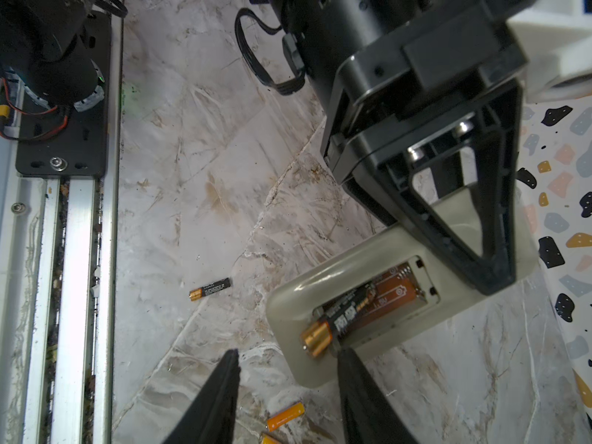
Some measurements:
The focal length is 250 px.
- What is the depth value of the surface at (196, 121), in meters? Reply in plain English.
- The z-distance from the camera to the surface at (196, 121) is 0.317 meters.
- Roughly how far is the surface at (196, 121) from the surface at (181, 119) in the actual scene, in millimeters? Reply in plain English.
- The segment joining the surface at (196, 121) and the surface at (181, 119) has a length of 17 millimeters.
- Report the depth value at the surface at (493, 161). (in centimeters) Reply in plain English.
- From the lens, the surface at (493, 161) is about 10.6 centimeters away.
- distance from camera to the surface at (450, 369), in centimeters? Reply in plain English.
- From the viewpoint of this photo, the surface at (450, 369) is 36.9 centimeters away.
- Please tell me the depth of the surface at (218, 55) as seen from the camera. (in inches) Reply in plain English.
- The z-distance from the camera to the surface at (218, 55) is 13.8 inches.
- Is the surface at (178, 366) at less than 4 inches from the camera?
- no
